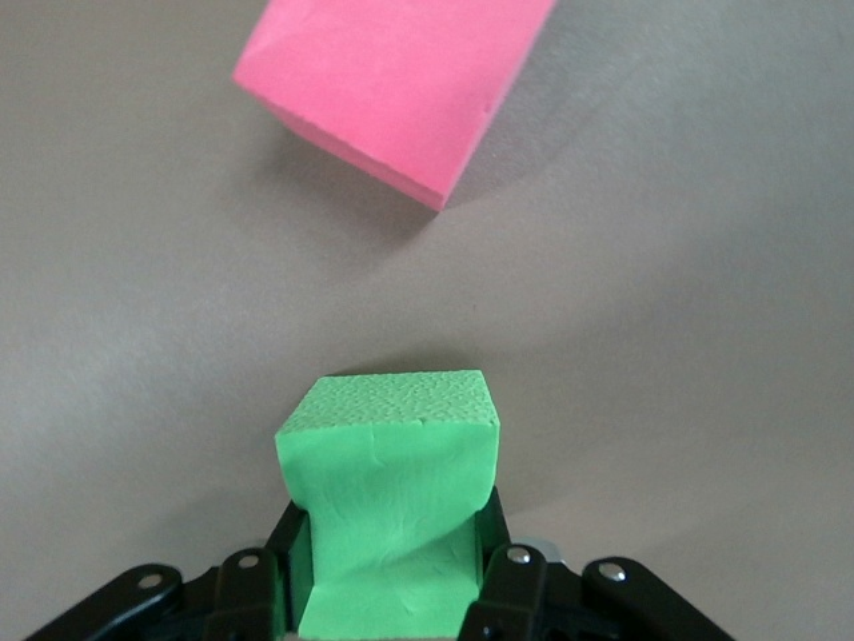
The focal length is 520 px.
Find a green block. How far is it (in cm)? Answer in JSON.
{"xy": [390, 454], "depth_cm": 13.2}
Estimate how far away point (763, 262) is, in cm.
18.5
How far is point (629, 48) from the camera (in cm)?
17.5
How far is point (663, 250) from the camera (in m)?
0.185
